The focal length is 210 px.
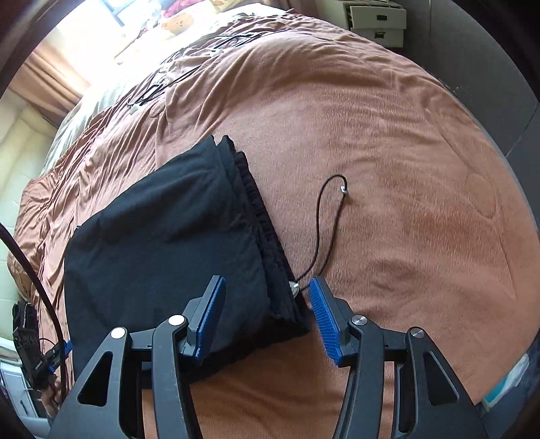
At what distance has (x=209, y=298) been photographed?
0.093 meters

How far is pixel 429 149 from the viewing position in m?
0.160

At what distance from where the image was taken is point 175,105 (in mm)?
296

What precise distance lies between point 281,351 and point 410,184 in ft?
0.605

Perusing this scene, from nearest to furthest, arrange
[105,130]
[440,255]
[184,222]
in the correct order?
[440,255], [184,222], [105,130]

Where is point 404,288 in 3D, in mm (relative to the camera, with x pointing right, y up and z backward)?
(108, -47, -136)

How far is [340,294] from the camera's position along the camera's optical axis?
0.500 ft

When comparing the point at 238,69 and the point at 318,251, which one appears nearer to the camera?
the point at 318,251

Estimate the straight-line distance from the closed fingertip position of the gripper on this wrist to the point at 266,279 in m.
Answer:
0.030

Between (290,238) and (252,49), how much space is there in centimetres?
32.1

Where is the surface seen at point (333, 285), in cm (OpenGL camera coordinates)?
(5.2, -4.4, -15.7)

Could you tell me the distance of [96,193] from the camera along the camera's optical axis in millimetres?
347

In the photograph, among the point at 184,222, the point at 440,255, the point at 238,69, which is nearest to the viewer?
the point at 440,255

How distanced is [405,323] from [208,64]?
19.34 inches

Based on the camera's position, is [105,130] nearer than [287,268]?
No

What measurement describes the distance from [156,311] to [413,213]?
24.5 cm

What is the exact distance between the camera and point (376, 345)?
0.198 feet

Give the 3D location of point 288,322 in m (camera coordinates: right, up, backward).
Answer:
(0.016, -0.068, -0.144)

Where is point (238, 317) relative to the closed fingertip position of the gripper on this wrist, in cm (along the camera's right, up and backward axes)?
(-2.2, -3.0, -1.8)

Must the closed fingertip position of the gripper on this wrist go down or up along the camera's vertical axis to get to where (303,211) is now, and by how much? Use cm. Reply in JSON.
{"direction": "up", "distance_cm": 5.1}

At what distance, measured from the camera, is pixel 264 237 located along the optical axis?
178 mm

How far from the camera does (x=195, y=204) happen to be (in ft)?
0.628

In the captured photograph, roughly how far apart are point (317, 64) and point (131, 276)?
0.356 meters

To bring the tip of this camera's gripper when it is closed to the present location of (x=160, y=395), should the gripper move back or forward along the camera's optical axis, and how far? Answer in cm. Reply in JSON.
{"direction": "back", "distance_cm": 9.0}

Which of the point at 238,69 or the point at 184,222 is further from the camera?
the point at 238,69

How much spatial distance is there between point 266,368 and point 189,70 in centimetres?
53.6

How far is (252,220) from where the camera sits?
0.184 meters
